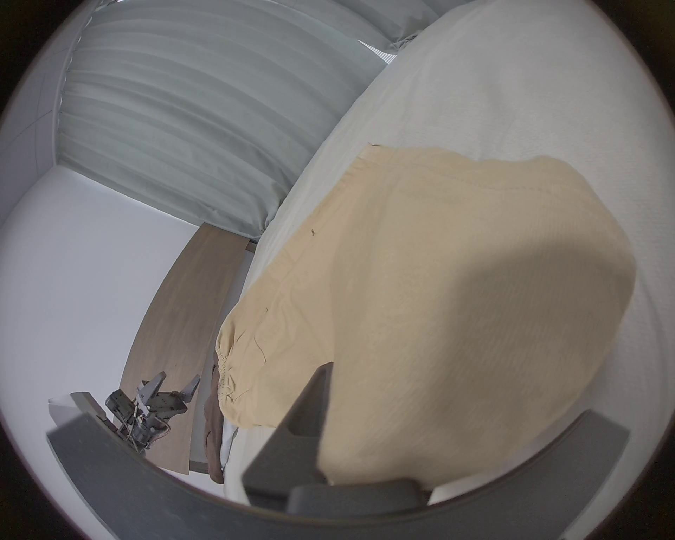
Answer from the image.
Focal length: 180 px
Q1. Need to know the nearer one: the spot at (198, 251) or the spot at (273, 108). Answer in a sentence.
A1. The spot at (273, 108) is the nearer one.

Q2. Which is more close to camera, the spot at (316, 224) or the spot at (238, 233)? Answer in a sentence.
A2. The spot at (316, 224) is closest.

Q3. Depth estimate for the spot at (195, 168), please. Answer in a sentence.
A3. I'd estimate 88.3 cm.

